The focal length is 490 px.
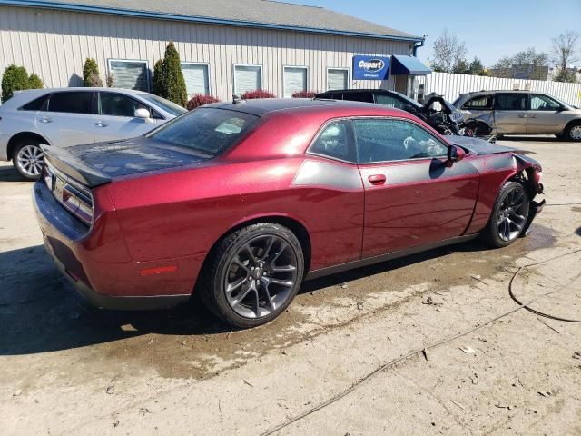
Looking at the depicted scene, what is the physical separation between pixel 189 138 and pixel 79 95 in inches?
222

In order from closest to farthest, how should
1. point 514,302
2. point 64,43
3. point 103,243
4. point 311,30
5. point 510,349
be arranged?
point 103,243, point 510,349, point 514,302, point 64,43, point 311,30

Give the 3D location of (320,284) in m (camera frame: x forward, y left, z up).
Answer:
(4.20, -0.26, -0.58)

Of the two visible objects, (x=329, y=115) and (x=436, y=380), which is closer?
(x=436, y=380)

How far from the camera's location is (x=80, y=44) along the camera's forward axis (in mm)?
13789

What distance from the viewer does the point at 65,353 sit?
304cm

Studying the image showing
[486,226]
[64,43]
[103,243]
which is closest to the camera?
[103,243]

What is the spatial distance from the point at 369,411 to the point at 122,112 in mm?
7439

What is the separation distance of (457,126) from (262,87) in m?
8.18

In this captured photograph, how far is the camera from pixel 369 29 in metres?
20.5

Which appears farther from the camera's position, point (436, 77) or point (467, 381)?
point (436, 77)

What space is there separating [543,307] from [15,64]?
13.9 metres

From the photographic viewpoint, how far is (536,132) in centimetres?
1605

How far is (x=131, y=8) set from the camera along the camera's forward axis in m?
14.3

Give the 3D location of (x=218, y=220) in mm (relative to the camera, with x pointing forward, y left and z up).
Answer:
(3006, 447, -14)

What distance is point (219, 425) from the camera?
95.5 inches

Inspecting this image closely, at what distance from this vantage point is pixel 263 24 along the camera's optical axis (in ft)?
54.5

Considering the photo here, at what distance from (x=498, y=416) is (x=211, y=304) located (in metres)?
1.79

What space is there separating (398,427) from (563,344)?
5.06 feet

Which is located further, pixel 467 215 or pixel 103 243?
pixel 467 215

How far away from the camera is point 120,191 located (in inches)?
108

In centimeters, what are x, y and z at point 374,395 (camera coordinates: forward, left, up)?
(270, -47, -99)

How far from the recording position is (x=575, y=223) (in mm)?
6168
